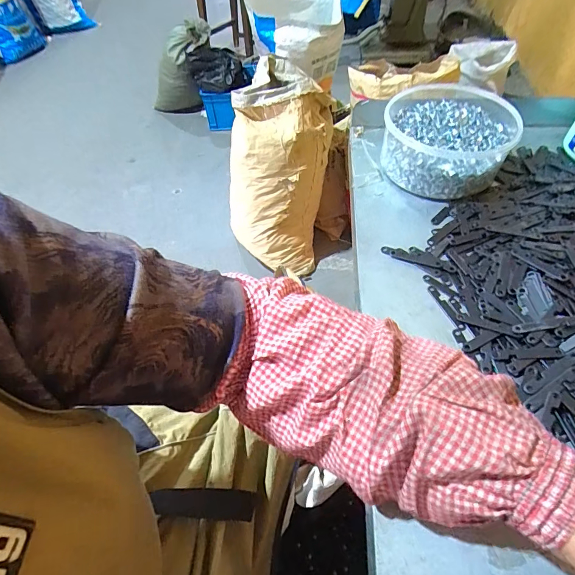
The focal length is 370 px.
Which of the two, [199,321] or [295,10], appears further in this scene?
[295,10]

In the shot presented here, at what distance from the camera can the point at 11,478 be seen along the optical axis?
16.7 cm

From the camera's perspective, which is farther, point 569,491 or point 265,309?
point 265,309

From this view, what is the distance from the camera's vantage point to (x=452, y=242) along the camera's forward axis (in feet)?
1.308

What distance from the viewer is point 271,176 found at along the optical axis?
1.169m

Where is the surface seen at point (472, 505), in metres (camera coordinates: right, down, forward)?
(0.101, 0.119, 0.208)

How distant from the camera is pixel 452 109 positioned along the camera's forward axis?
46.9cm

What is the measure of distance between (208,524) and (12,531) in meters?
0.278

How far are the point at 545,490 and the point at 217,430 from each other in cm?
38.3

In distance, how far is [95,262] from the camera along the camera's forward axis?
0.203m

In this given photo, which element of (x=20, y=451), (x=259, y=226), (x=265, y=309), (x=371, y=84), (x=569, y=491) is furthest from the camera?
(x=259, y=226)

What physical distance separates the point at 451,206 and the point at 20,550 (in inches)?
18.22

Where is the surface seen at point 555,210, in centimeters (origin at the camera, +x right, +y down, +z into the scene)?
(29.3, -8.4, 41.3)

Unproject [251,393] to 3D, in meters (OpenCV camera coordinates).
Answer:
(-0.026, 0.075, 0.267)

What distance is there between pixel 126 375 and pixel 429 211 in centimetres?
36.6

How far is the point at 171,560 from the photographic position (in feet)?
1.160

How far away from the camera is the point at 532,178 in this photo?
1.505 ft

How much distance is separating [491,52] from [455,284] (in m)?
2.036

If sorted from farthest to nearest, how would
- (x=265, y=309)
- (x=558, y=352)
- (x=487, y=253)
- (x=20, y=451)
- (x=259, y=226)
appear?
(x=259, y=226) → (x=487, y=253) → (x=558, y=352) → (x=265, y=309) → (x=20, y=451)

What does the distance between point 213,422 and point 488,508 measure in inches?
14.45

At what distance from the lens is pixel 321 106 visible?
4.010ft

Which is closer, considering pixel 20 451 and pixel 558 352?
pixel 20 451

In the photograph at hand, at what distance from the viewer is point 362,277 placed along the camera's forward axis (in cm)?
38.1
